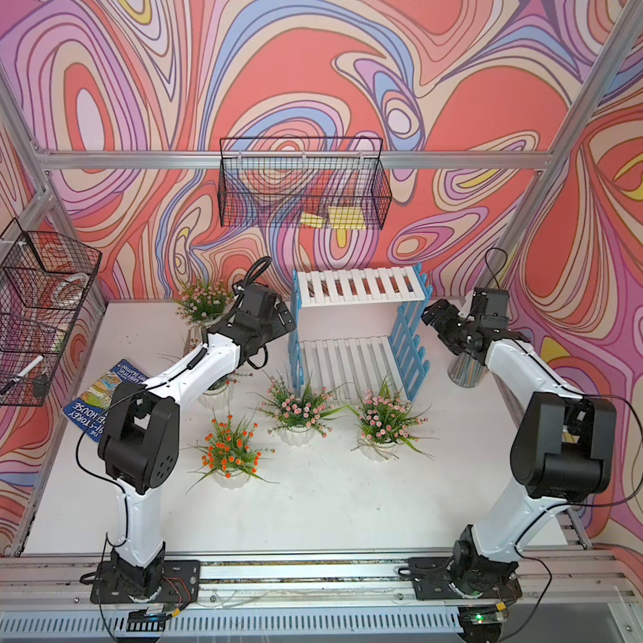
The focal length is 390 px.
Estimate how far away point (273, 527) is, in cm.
81.5
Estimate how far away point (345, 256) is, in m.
1.161
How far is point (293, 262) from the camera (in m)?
1.169
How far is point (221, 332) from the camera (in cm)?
67.4
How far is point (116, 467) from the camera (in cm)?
53.3
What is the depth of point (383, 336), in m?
1.125
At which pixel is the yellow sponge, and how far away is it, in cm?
(338, 220), 85.0 cm
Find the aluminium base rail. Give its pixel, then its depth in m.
(607, 602), 0.730 m
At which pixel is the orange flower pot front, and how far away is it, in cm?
(226, 457), 75.2 cm
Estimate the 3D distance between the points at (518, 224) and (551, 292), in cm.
22.2
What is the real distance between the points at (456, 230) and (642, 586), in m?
0.863
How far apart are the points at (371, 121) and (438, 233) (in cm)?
38.3
